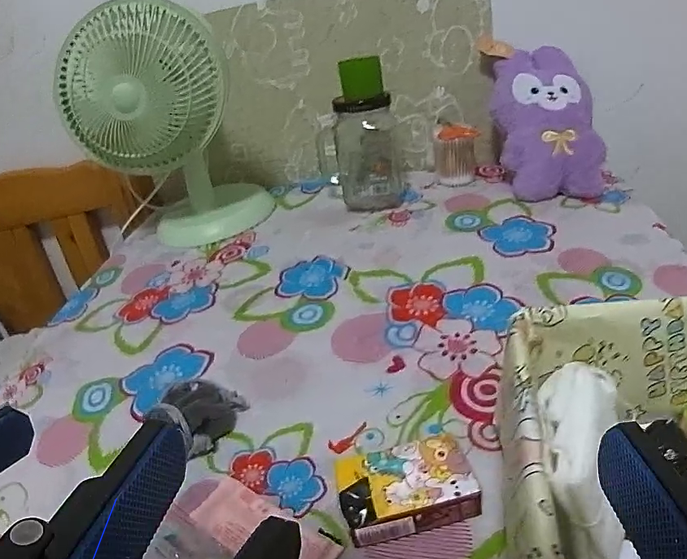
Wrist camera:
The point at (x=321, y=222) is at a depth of 61.8 cm.
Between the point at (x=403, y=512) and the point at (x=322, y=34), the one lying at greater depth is the point at (x=322, y=34).
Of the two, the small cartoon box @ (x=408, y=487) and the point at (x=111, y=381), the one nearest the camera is the small cartoon box @ (x=408, y=487).
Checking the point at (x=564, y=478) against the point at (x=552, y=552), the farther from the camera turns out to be the point at (x=564, y=478).
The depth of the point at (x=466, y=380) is 34.1 cm.
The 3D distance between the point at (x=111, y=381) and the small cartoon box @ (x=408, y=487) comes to 28.7 cm.
